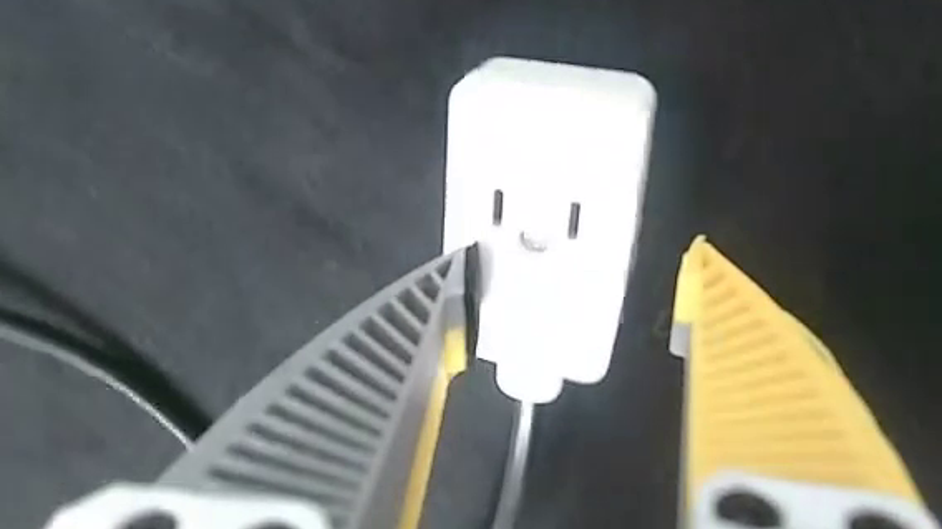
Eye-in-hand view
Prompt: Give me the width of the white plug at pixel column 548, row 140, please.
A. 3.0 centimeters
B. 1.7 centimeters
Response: A.

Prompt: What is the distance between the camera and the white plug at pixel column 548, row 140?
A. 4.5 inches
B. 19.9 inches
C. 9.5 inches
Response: A.

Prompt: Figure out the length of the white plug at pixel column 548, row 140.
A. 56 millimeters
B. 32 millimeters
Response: A.

